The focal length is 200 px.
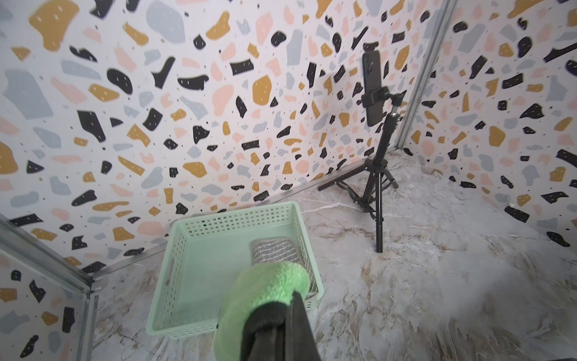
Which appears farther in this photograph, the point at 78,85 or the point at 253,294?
the point at 78,85

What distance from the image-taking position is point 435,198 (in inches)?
26.45

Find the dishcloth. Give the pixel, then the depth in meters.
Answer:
[268, 290], 0.081 meters

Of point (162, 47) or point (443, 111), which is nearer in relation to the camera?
point (162, 47)

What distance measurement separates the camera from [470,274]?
19.38 inches

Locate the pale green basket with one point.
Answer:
(187, 251)

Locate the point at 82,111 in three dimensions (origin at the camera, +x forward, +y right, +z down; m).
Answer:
(0.353, -0.360, -0.112)

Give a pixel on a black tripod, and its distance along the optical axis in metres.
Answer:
(373, 90), 0.457 metres

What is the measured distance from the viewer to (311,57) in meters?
0.522

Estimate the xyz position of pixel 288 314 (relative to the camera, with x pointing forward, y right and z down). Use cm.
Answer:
(7.4, 0.0, 4.7)

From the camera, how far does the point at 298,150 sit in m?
0.662

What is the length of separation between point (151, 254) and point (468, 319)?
2.542 ft

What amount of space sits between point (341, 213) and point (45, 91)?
26.49 inches

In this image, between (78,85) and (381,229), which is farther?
(381,229)

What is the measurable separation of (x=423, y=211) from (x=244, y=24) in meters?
0.670

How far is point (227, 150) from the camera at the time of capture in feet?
1.750

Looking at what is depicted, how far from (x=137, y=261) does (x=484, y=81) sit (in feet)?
3.615

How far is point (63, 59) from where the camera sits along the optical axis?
31.4 centimetres

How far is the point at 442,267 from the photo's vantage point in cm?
50.7

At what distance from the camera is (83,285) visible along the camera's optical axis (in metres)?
0.492
